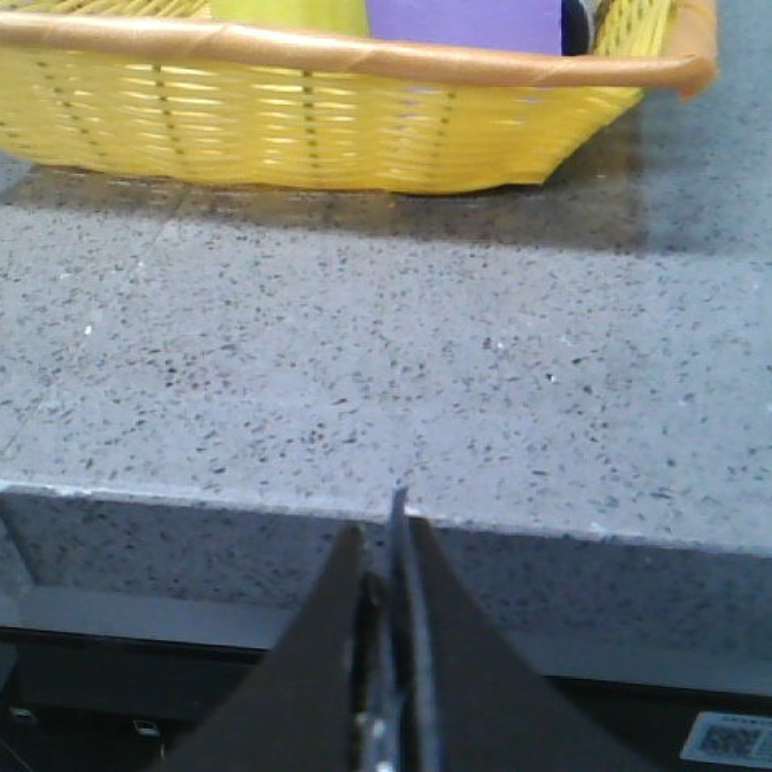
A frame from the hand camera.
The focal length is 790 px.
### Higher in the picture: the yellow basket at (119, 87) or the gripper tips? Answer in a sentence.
The yellow basket at (119, 87) is higher in the picture.

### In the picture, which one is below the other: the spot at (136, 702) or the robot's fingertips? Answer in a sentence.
The spot at (136, 702) appears below the robot's fingertips in the picture.

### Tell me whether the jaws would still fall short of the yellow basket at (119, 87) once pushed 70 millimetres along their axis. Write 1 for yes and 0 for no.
1

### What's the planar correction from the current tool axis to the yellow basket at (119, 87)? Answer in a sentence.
The gripper should go 81 millimetres left and 65 millimetres up.

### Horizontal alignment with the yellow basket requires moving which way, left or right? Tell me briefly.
Hmm, left.

